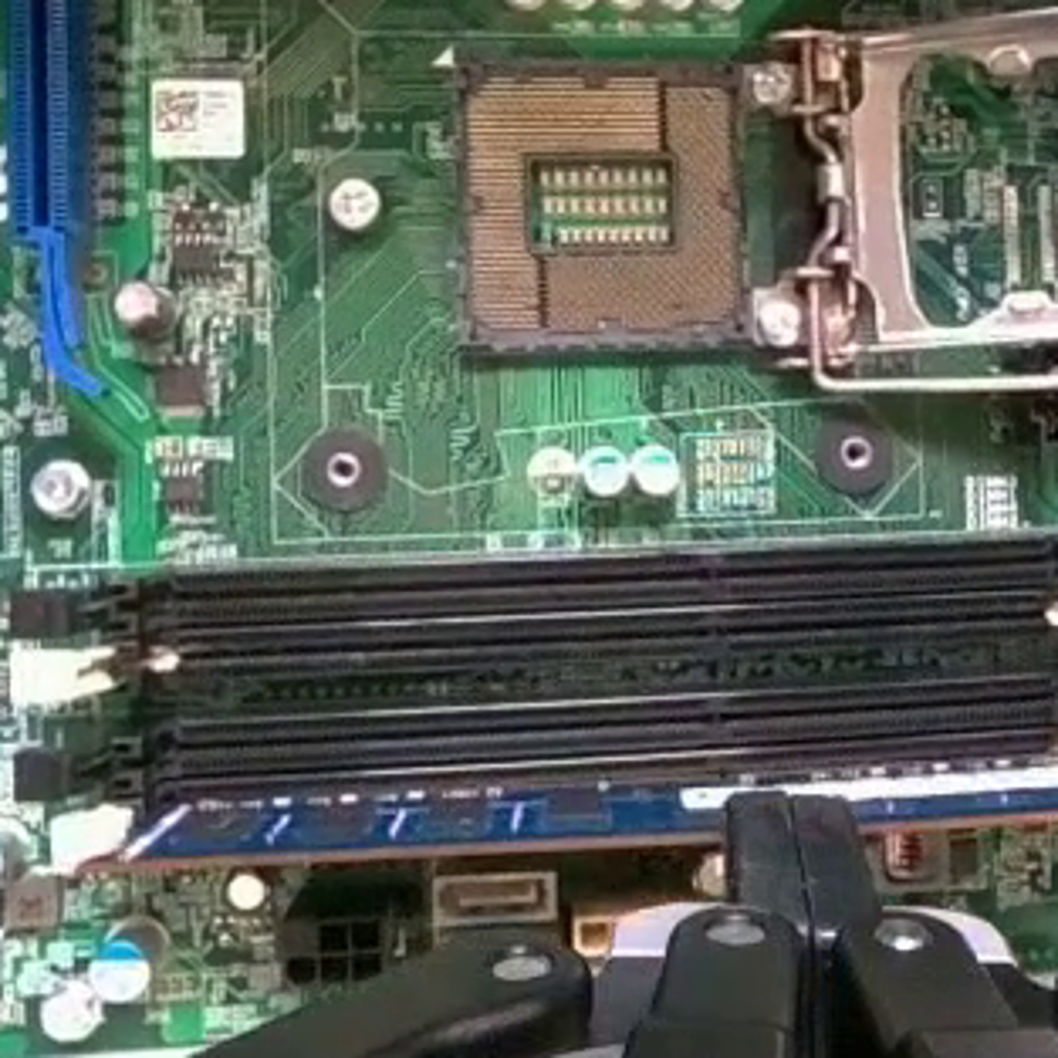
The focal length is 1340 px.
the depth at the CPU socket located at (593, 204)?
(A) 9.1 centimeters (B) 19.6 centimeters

(B)

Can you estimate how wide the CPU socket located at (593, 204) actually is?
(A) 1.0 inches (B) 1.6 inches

(B)

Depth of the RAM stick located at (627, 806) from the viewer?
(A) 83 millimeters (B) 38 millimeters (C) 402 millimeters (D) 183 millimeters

(D)

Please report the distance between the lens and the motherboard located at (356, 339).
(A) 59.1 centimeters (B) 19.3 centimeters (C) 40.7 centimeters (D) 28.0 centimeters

(B)

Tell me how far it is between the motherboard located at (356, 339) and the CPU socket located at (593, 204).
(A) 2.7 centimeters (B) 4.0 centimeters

(B)

